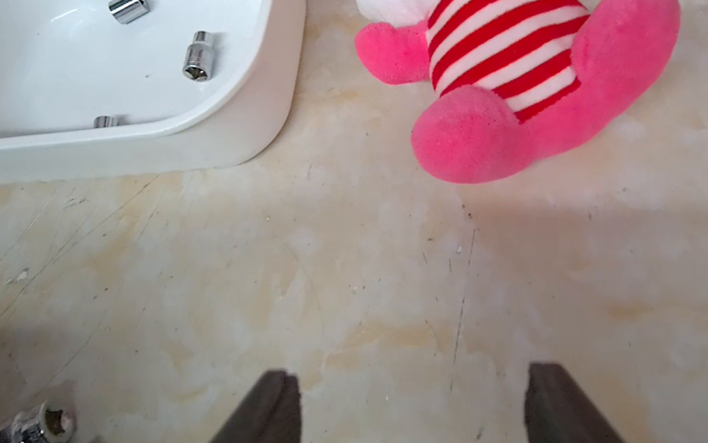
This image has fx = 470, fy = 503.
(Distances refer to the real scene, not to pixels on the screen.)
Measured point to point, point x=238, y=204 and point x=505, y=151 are 15.8cm apart.
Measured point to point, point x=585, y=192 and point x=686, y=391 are 8.6cm apart.
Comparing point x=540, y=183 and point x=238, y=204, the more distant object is point x=238, y=204.
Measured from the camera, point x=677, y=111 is 21.9cm away.
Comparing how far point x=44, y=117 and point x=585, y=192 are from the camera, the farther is point x=44, y=117.
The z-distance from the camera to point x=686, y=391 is 18.9cm.
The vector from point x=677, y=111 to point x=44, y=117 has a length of 40.0cm.
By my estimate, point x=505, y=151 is 18.3cm from the camera.
